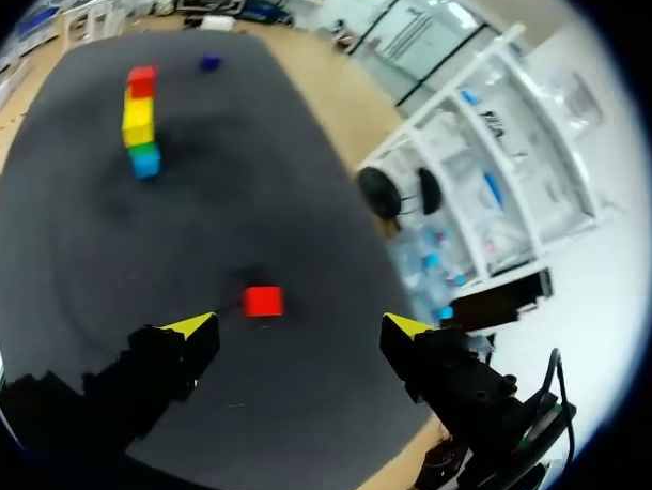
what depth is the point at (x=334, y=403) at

24.6 centimeters

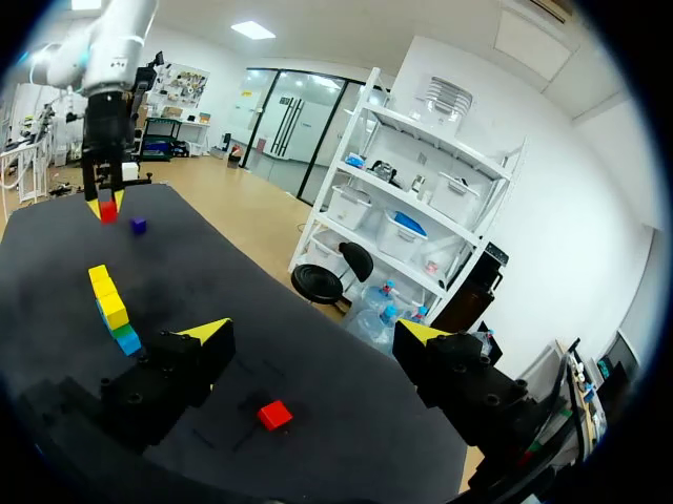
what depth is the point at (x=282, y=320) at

39.7 centimeters

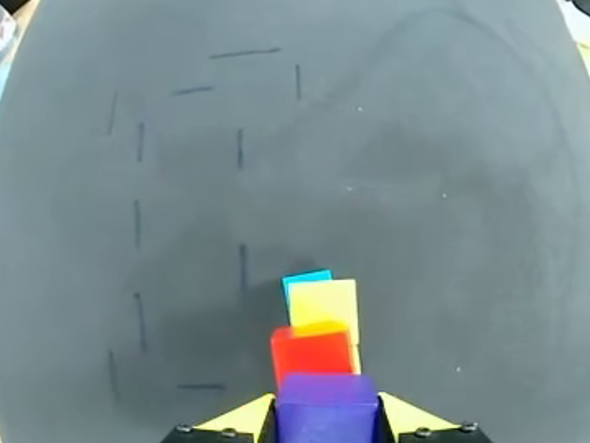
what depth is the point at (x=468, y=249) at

24.5 centimeters

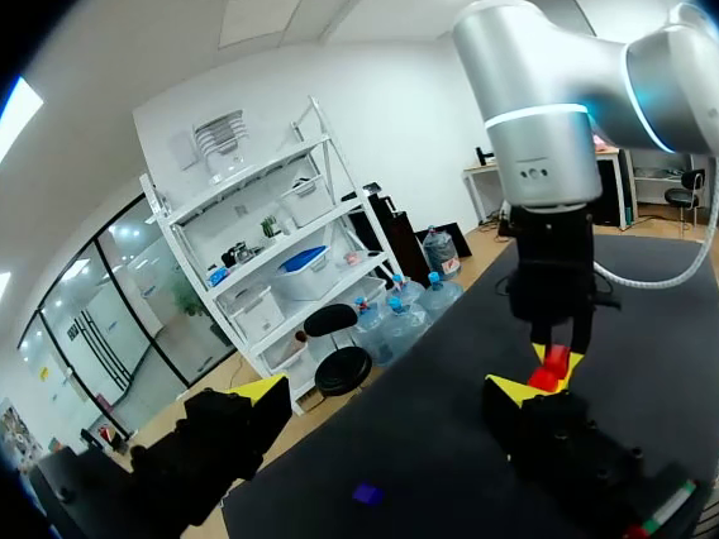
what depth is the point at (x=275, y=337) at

146.6 centimeters

